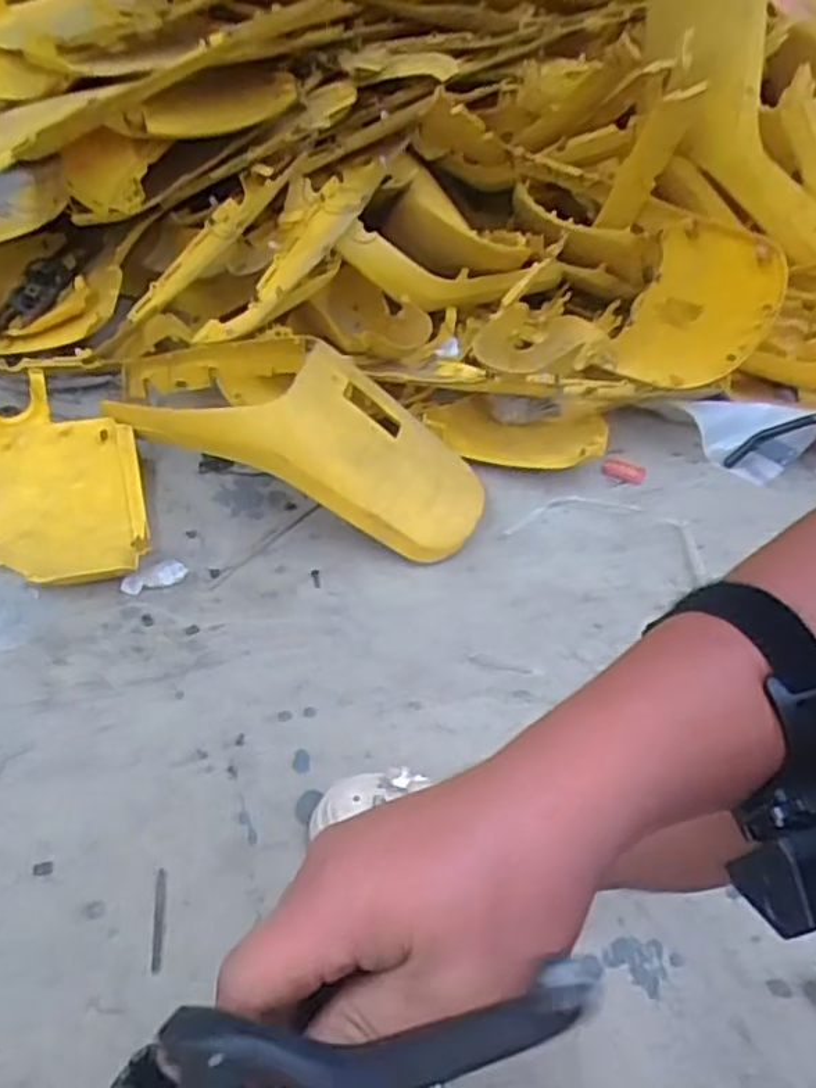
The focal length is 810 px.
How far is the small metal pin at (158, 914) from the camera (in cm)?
74.9
